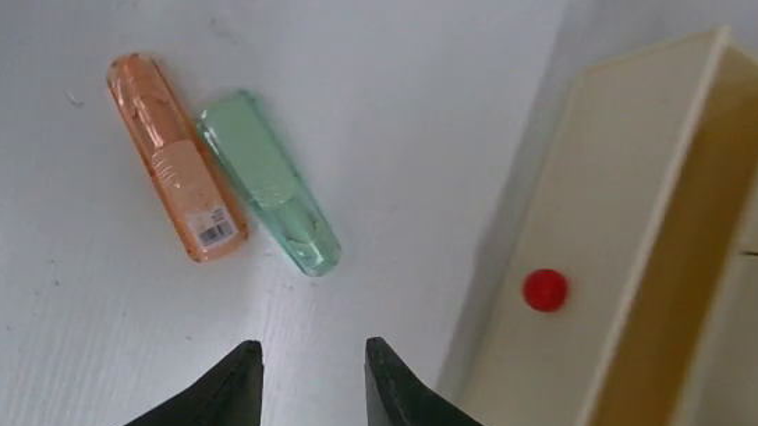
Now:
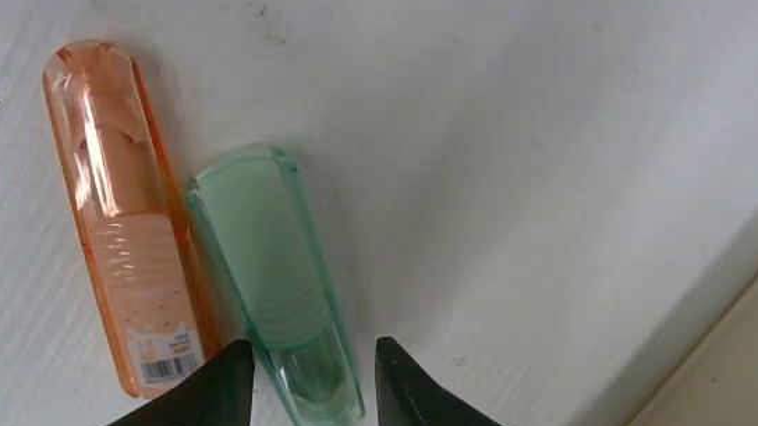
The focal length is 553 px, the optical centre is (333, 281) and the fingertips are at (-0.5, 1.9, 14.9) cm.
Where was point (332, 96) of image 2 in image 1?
[263, 57]
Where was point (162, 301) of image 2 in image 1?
[200, 190]
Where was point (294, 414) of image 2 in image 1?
[294, 253]
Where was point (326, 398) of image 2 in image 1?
[310, 238]
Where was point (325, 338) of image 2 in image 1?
[299, 200]
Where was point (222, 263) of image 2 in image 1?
[227, 163]
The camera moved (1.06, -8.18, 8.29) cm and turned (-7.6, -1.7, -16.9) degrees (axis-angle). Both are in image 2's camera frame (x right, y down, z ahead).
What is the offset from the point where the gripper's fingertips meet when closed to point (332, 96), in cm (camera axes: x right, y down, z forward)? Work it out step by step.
Same point in image 1: (263, 57)
Lens distortion: small
Without the rotation = (263, 57) rotated by (7.6, 1.7, 16.9) degrees = (359, -42)
Disparity in y = -42 − 96 = -138 px
Pixels from centre = -42 − 281 = -323 px
Depth = (focal length × move down − pixels from centre × move ahead) / disparity = (553 × (-8.18) − (-323) × 8.29) / (-138) = (-4523.54 − (-2677.67)) / (-138) = -1845.87 / (-138) = 13.4 cm
Right of the camera = (x − centre x) × depth / focal length = (332 − 333) × 13.4 / 553 = 0.0 cm
Down from the camera = (y − centre y) × depth / focal length = (96 − 281) × 13.4 / 553 = -4.5 cm
Offset = (right, down, depth) − fingertips = (0.0, -4.5, 13.4) − (-0.5, 1.9, 14.9) = (0.5, -6.4, -1.5) cm
Between the fingers? no
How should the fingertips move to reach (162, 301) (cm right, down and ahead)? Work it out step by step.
Same point in image 1: (200, 190)
Lens distortion: small
Without the rotation = (200, 190) rotated by (7.6, 1.7, 16.9) degrees = (257, 80)
Disparity in y = 80 − 301 = -221 px
Pixels from centre = 80 − 281 = -201 px
Depth = (focal length × move down − pixels from centre × move ahead) / disparity = (553 × (-8.18) − (-201) × 8.29) / (-221) = (-4523.54 − (-1666.29)) / (-221) = -2857.25 / (-221) = 12.9 cm
Right of the camera = (x − centre x) × depth / focal length = (162 − 333) × 12.9 / 553 = -4.0 cm
Down from the camera = (y − centre y) × depth / focal length = (301 − 281) × 12.9 / 553 = 0.5 cm
Offset = (right, down, depth) − fingertips = (-4.0, 0.5, 12.9) − (-0.5, 1.9, 14.9) = (-3.5, -1.4, -2.0) cm
Between the fingers? no
